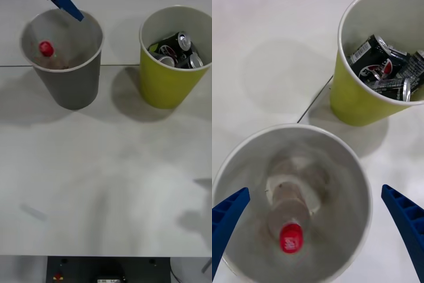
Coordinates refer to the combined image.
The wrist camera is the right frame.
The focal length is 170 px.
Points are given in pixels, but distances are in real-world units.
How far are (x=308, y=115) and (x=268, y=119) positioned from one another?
4.18 inches

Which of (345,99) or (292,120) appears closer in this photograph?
(345,99)

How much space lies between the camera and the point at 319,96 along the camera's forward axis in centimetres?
49.0

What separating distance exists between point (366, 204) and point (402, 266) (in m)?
0.345

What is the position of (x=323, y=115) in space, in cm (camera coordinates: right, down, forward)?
(1.7, -7.6, 48.5)

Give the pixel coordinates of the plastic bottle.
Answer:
(290, 221)

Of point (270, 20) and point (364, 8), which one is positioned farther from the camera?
point (270, 20)

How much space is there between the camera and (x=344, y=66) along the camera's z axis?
24.6cm

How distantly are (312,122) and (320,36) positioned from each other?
0.270 meters

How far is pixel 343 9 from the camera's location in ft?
1.805

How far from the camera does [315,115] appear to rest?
48.2 centimetres

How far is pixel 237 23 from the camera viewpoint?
1.611 feet

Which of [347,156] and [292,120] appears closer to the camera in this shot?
[347,156]

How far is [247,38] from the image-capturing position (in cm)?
48.6

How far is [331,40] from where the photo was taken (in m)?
0.524

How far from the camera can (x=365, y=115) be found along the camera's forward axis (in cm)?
34.0

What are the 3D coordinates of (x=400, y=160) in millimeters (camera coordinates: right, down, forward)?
(234, 50, 486)

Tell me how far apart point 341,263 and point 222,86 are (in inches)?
18.73
